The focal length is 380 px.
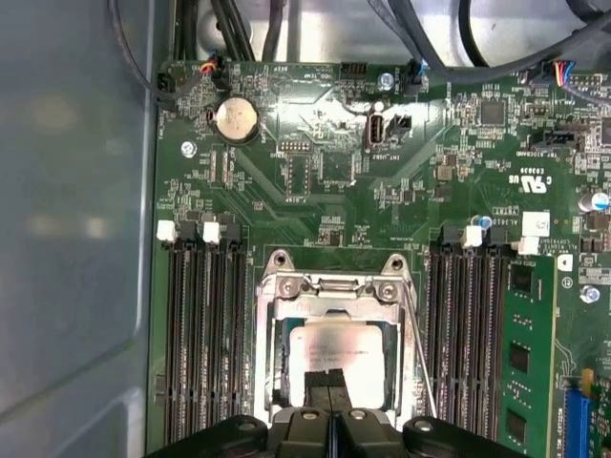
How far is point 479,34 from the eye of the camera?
0.637 ft

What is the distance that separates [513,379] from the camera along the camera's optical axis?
166mm

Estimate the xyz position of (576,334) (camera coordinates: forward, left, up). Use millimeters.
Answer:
(179, -130, -49)

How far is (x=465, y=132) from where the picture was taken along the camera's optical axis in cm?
18.1

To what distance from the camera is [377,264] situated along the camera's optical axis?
18.1 cm

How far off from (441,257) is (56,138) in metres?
0.160

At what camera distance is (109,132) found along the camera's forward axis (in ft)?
0.482

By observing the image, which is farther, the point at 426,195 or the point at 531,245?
the point at 426,195

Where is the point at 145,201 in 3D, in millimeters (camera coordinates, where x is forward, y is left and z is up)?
(179, 75, 15)

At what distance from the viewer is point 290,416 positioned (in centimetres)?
11.1

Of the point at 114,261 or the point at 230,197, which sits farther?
the point at 230,197

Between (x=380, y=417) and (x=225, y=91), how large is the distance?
0.156 meters

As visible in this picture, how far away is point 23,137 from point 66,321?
60 mm

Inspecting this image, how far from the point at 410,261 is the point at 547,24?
0.144 m

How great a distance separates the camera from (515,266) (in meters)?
0.167

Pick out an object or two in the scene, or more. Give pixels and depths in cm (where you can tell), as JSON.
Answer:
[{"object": "thin wire locking lever", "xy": [429, 388]}, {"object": "cpu cover", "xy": [329, 289], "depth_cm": 17.6}, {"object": "green card", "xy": [530, 367], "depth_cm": 15.6}]

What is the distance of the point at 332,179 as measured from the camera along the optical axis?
0.183 metres

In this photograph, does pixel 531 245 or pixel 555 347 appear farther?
pixel 555 347
